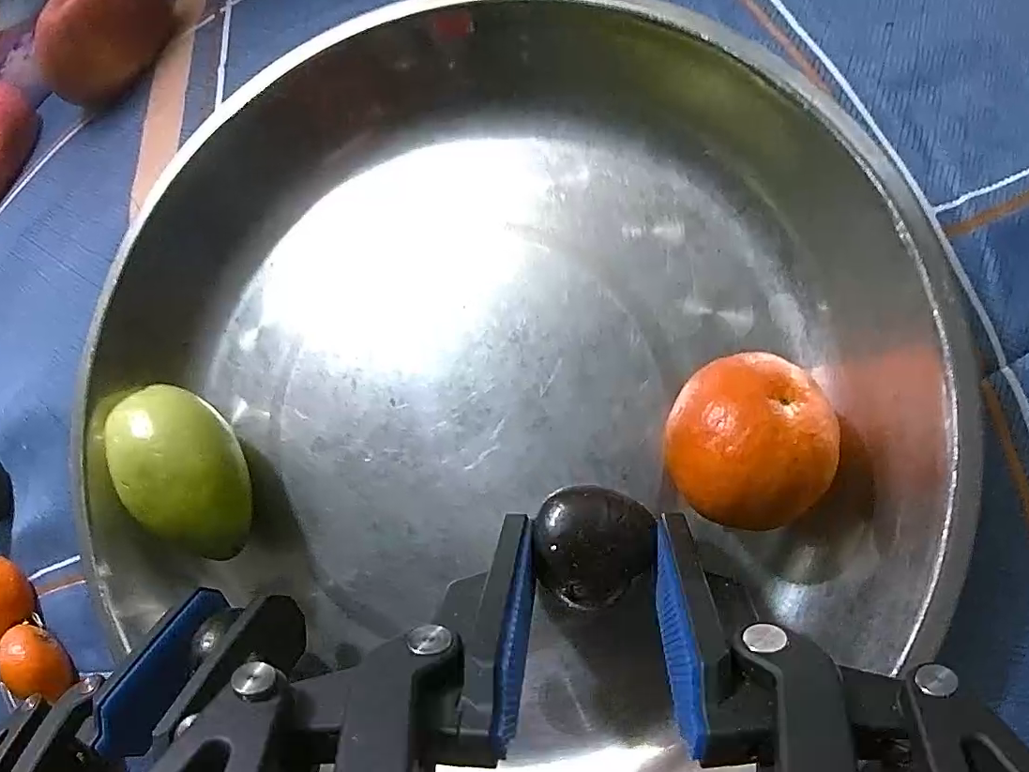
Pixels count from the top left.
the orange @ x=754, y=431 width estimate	3.3 cm
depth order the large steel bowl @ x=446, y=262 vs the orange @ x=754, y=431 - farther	the large steel bowl
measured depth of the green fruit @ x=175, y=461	11.1 cm
